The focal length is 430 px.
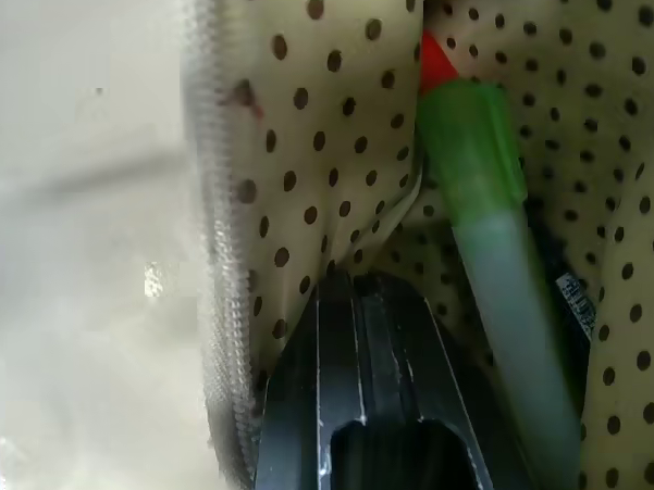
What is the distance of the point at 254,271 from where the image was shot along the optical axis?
6.7 cm

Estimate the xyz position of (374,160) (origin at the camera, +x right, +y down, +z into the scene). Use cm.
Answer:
(1.0, -1.7, 8.8)

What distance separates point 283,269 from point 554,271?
0.216ft

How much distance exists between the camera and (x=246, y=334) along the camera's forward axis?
68 mm

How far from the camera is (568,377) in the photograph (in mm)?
91

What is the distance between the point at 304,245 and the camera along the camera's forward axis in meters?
0.076

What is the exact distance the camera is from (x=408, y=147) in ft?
0.310

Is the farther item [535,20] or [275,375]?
[535,20]

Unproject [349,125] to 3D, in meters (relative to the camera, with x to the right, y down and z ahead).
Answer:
(0.004, -0.022, 0.078)

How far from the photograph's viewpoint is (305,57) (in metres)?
0.064

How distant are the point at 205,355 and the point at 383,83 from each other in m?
0.058

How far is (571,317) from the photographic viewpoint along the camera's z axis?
9.6 cm

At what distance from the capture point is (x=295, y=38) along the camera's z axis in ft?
0.200

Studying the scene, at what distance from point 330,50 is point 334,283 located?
0.041 m

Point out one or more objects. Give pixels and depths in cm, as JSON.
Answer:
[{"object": "pale green marker", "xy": [509, 300], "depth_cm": 9.3}]

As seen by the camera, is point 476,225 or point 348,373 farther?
point 476,225

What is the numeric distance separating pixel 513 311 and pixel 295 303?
0.049 meters
